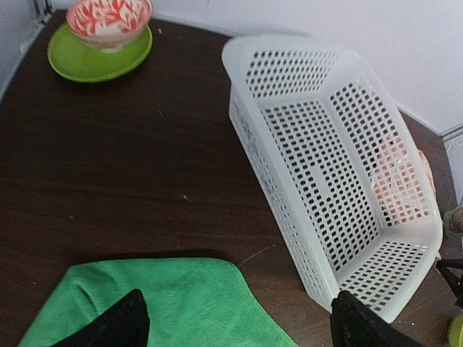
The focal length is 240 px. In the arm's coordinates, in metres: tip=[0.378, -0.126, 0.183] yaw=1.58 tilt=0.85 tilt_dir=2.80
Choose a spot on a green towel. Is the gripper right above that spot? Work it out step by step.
Green towel: at (166, 303)
Where the gripper would land: (183, 282)
Error right in the picture ≈ -0.016 m
Error up in the picture ≈ -0.023 m
Picture right, in the arm's axes = (cos(yaw), sin(yaw)) = (cos(1.58), sin(1.58)) = (-0.009, 1.000)
Picture up, in the arm's axes = (-sin(yaw), cos(yaw)) = (-1.000, -0.009)
Move = error right × picture right + error up × picture up = -0.016 × (-0.009, 1.000) + (-0.023) × (-1.000, -0.009) = (0.023, -0.016) m
Goal = tip + move = (0.378, -0.126) + (0.023, -0.016) = (0.401, -0.142) m
Length of the move = √(0.023² + (-0.016)²) = 0.028 m
Lined up (within 0.02 m)? 0.028 ≥ 0.02, so no
